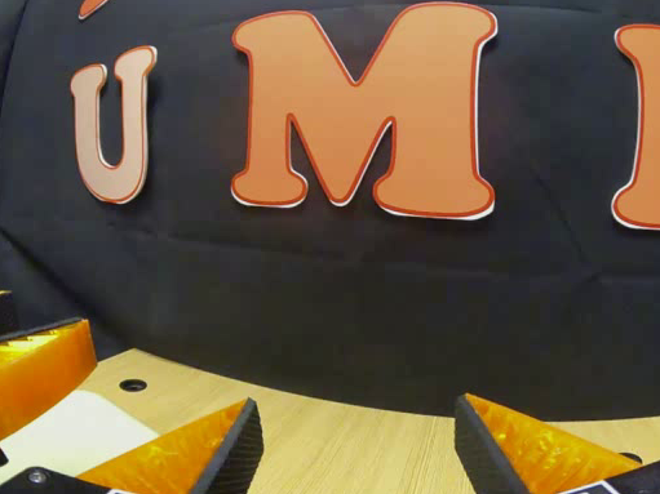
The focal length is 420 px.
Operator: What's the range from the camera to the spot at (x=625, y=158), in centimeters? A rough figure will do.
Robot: The spot at (x=625, y=158) sits about 41 cm away.
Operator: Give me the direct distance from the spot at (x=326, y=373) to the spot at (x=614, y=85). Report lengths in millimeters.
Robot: Looks like 631 mm.
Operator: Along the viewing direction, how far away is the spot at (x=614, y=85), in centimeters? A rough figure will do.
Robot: I'd say 39 cm.
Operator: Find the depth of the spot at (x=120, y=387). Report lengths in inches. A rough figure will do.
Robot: It's about 26 in away.
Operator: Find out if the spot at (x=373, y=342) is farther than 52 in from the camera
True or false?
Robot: false
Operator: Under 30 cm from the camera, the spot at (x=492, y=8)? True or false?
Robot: false
